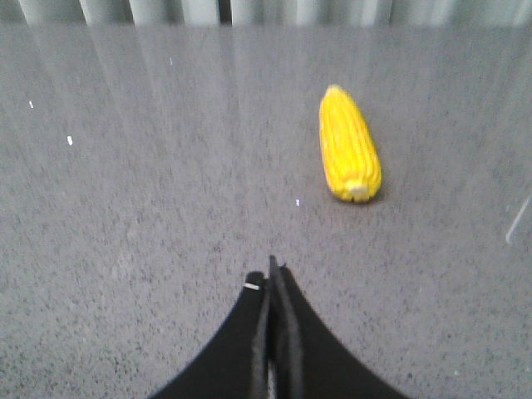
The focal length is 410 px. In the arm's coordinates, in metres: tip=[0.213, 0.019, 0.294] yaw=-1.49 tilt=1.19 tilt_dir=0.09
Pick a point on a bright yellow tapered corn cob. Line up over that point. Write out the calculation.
Bright yellow tapered corn cob: pixel (349, 147)
Where the gripper would land: below the picture
Offset right in the picture ≈ 0.072 m
Offset up in the picture ≈ 0.248 m
Picture right, in the arm's axes = (cos(yaw), sin(yaw)) = (cos(-1.49), sin(-1.49)) = (0.081, -0.997)
Picture up, in the arm's axes = (-sin(yaw), cos(yaw)) = (0.997, 0.081)
Move = offset right × picture right + offset up × picture up = 0.072 × (0.081, -0.997) + 0.248 × (0.997, 0.081) = (0.253, -0.052) m
New position = tip + move = (0.213, 0.019) + (0.253, -0.052) = (0.466, -0.033) m
Distance to move = √(0.253² + (-0.052)²) = 0.258 m
Lined up already (within 0.02 m)? 0.258 ≥ 0.02, so no
